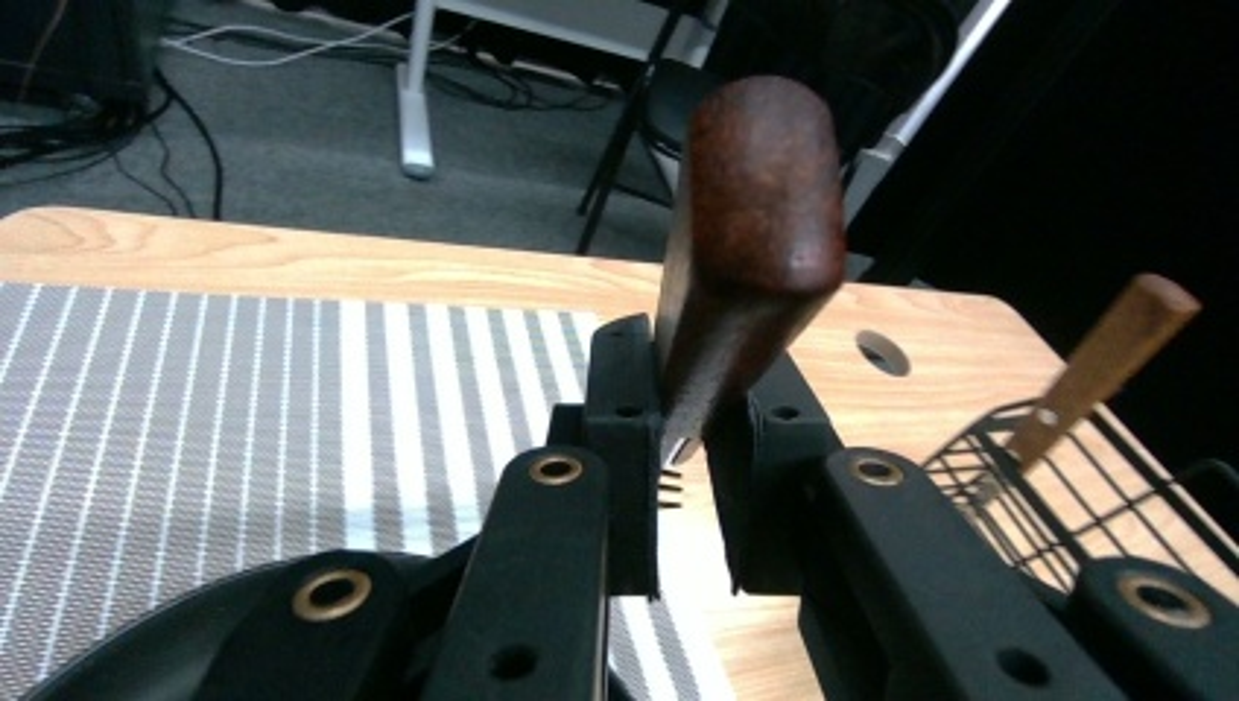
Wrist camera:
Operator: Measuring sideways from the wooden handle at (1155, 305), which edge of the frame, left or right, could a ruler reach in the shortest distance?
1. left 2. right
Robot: 2
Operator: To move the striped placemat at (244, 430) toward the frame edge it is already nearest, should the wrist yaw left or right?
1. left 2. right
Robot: 2
